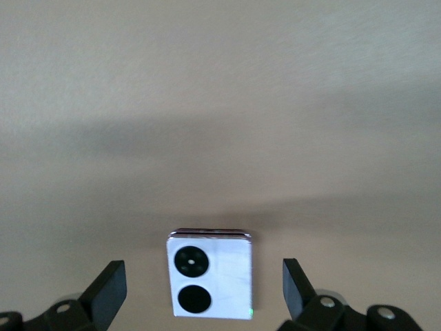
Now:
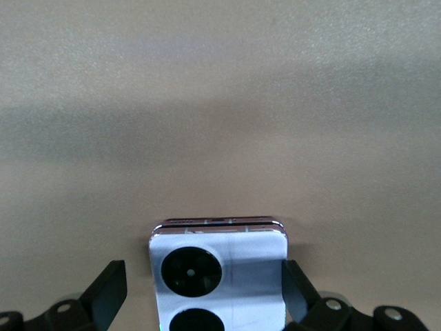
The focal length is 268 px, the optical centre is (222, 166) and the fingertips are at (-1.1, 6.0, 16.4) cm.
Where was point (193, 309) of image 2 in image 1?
[192, 285]
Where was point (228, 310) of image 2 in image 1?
[214, 288]
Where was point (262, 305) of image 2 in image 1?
[235, 286]
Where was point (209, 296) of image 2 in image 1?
[202, 278]
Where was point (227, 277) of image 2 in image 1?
[213, 266]
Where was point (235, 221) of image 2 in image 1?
[219, 232]
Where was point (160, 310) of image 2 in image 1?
[172, 285]
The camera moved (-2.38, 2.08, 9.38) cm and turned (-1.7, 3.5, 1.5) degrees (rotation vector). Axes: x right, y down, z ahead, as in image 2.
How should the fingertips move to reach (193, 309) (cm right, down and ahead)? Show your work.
In image 1: (192, 285)
Lens distortion: small
Corrected for the turn = (192, 285) rotated by (1.7, -3.5, -1.5) degrees = (179, 277)
Parallax in y = 277 - 309 = -32 px
Pixels from centre = 277 - 166 = 111 px
Depth = (focal length · move down - pixels from centre · move ahead) / parallax = (268 · 2.08 - 111 · 9.38) / (-32) = (557.44 - 1041.18) / (-32) = -483.74 / (-32) = 15.1 cm
Right of the camera = (x - centre x) · depth / focal length = (193 - 222) · 15.1 / 268 = -1.6 cm
Down from the camera = (y - centre y) · depth / focal length = (309 - 166) · 15.1 / 268 = 8.1 cm
Offset = (right, down, depth) - fingertips = (-1.6, 8.1, 15.1) - (-1.1, 6.0, 16.4) = (-0.5, 2.1, -1.3) cm
Between the fingers? no
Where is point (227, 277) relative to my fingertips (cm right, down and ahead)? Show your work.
In image 1: (213, 266)
Lens distortion: small
Corrected for the turn = (213, 266) rotated by (1.7, -3.5, -1.5) degrees = (199, 258)
Parallax in x = 199 - 227 = -28 px
Pixels from centre = 199 - 222 = -23 px
Depth = (focal length · move right - pixels from centre · move ahead) / parallax = (268 · (-2.38) - (-23) · 9.38) / (-28) = (-637.84 - (-215.74)) / (-28) = -422.1 / (-28) = 15.1 cm
Right of the camera = (x - centre x) · depth / focal length = (227 - 222) · 15.1 / 268 = 0.3 cm
Down from the camera = (y - centre y) · depth / focal length = (277 - 166) · 15.1 / 268 = 6.3 cm
Offset = (right, down, depth) - fingertips = (0.3, 6.3, 15.1) - (-1.1, 6.0, 16.4) = (1.4, 0.3, -1.3) cm
Between the fingers? yes
